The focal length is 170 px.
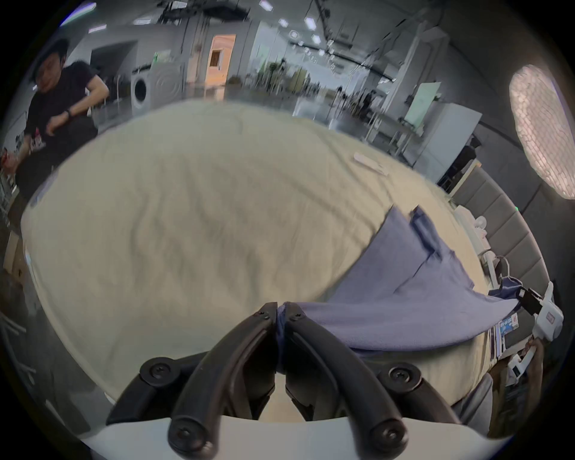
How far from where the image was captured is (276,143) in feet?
1.498

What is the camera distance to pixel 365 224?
0.315 meters

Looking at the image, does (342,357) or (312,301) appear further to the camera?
(312,301)

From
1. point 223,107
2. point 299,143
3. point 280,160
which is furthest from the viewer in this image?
point 223,107

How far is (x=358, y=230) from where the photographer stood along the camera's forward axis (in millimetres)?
297

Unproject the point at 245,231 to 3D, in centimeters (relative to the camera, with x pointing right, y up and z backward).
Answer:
(-5.8, 0.0, -23.1)

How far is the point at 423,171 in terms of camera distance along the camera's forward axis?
2.455 meters

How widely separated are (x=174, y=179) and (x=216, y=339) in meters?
0.273

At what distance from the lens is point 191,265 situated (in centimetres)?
17.8

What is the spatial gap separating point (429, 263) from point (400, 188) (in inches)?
13.29

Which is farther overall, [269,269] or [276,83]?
[276,83]

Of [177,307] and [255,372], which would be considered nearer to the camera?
[255,372]

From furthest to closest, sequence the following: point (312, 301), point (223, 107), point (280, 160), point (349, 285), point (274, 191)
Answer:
point (223, 107) → point (280, 160) → point (274, 191) → point (349, 285) → point (312, 301)

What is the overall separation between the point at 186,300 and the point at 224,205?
152 millimetres

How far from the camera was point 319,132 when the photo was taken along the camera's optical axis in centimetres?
66.3

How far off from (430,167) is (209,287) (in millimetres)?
3599

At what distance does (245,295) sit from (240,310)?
0.060 feet

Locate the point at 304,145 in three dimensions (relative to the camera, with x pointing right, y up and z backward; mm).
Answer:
(55, 270, -498)

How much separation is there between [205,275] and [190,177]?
20.0 centimetres

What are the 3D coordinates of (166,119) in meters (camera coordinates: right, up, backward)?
(-0.475, 0.438, -0.463)

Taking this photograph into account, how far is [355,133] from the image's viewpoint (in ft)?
10.585

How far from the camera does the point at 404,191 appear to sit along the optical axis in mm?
522

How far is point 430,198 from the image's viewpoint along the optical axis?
61.9 centimetres
